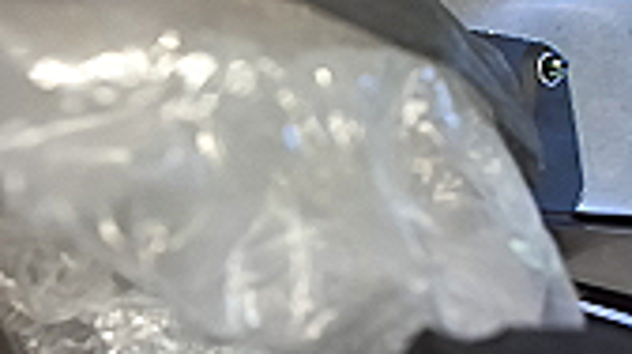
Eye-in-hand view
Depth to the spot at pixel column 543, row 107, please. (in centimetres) 58.5 centimetres or so.
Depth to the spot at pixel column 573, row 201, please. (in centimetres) 57.7 centimetres or so.
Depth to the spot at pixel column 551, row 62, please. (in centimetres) 58.9 centimetres or so.
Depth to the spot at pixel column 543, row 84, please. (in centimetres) 59.4 centimetres or so.
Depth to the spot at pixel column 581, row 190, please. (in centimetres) 58.1 centimetres or so.
